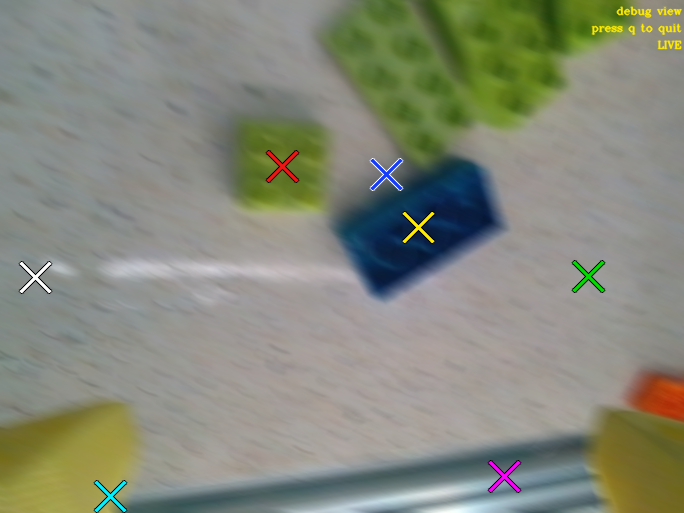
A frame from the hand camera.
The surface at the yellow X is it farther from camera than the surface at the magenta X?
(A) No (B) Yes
A
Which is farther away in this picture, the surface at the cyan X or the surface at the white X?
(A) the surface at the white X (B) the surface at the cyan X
A
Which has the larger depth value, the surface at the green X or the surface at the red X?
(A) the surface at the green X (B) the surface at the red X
A
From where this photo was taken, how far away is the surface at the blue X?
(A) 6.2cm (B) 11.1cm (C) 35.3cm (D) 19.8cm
D
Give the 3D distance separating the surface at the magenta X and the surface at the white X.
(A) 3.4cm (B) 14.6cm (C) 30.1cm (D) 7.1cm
C
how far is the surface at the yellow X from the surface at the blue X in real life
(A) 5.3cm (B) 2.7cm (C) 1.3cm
B
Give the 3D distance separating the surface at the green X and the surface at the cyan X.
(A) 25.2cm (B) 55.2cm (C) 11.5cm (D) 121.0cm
A
